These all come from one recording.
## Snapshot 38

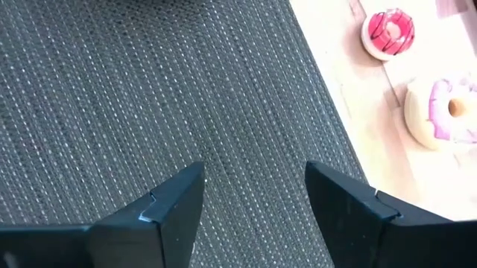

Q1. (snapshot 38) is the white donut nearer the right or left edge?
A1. right

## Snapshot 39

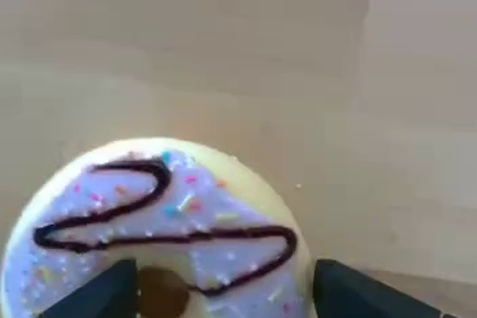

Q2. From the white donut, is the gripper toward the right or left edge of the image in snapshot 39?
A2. right

